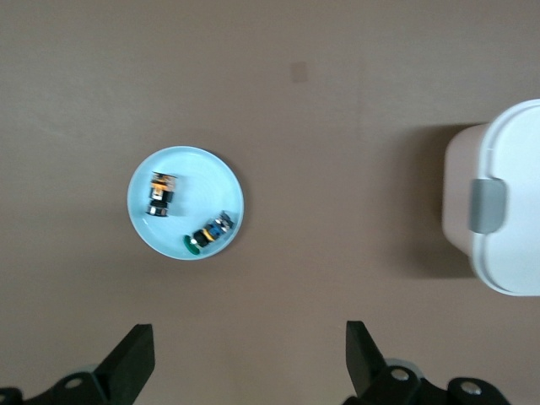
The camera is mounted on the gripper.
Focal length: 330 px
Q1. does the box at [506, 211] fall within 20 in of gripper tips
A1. yes

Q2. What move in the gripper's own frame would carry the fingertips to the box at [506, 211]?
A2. right by 11.1 in, up by 1.5 in and forward by 8.6 in

